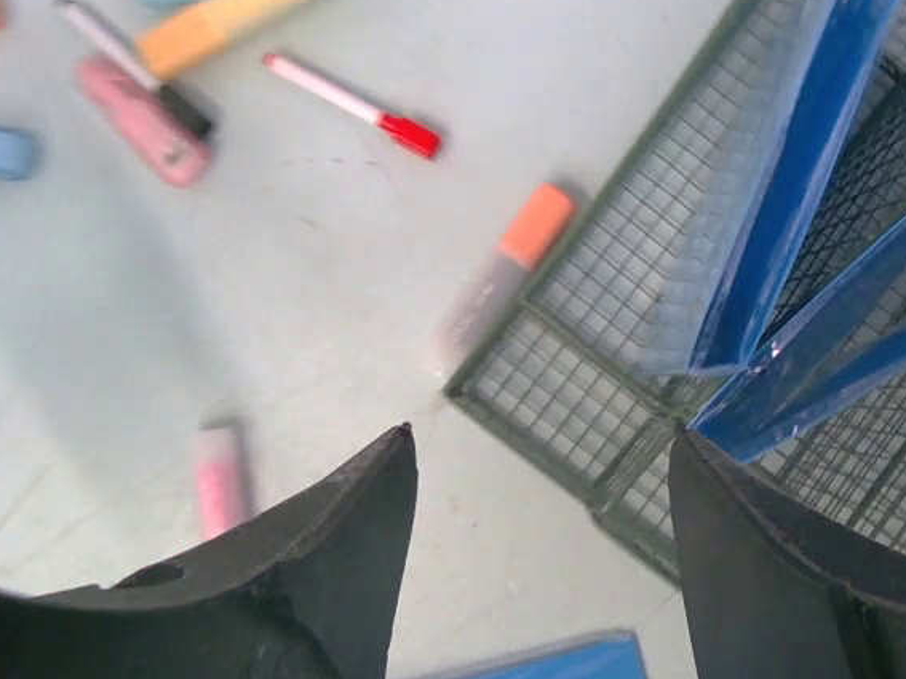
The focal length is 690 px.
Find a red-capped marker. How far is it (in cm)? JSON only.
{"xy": [409, 133], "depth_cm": 37.1}
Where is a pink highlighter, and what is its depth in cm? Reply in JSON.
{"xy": [163, 144], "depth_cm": 36.3}
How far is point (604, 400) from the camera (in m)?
0.38
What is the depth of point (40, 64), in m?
0.37
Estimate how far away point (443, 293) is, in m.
0.38
